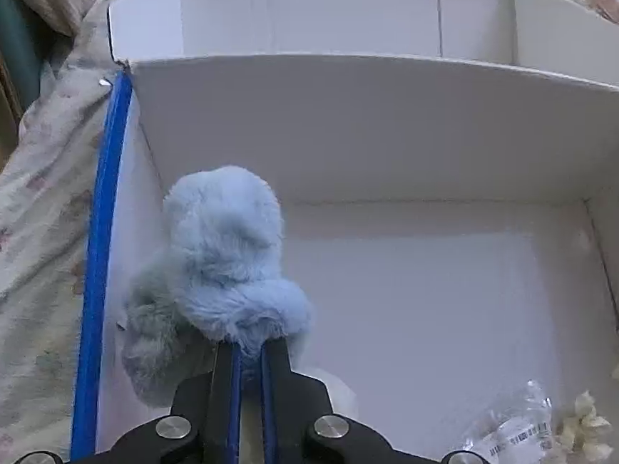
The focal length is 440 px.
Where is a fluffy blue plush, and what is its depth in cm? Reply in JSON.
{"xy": [216, 279], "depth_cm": 11.2}
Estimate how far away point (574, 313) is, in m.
0.24
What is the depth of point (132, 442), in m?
0.07
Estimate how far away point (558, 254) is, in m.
0.27
